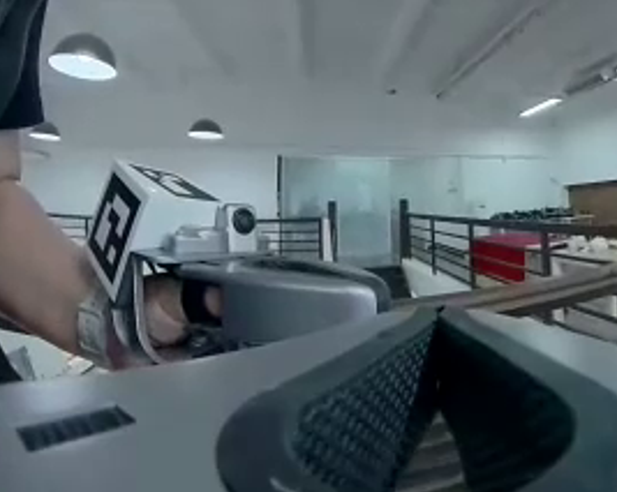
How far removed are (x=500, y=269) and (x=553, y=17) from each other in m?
2.98

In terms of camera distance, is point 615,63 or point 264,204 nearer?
point 615,63

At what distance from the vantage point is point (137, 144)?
6.24 metres

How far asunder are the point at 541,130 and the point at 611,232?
5.88 m

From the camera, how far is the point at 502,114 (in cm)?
595.6

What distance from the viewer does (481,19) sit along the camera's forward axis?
10.275 feet

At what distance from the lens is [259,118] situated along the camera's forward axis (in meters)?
6.16

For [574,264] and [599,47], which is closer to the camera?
[574,264]

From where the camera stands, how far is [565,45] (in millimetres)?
3198

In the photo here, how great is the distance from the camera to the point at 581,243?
221.6cm

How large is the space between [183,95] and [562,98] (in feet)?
21.33

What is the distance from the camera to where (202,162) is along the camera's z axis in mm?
6397

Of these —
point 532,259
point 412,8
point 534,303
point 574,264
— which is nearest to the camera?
point 534,303

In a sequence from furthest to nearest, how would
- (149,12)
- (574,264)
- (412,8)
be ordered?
(149,12)
(412,8)
(574,264)

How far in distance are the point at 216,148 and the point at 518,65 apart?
5.32m

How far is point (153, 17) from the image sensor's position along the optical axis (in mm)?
3800

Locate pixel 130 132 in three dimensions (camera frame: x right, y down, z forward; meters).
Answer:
(-3.238, -1.780, 6.184)

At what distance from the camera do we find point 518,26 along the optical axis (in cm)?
297.8

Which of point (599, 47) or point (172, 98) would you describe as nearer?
point (599, 47)

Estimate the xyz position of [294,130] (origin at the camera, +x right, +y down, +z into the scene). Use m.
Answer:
(-0.314, -2.005, 6.204)

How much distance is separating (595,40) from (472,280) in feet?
11.59

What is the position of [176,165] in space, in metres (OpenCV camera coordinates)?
(-2.371, -1.311, 6.390)

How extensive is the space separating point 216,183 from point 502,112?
225.47 inches
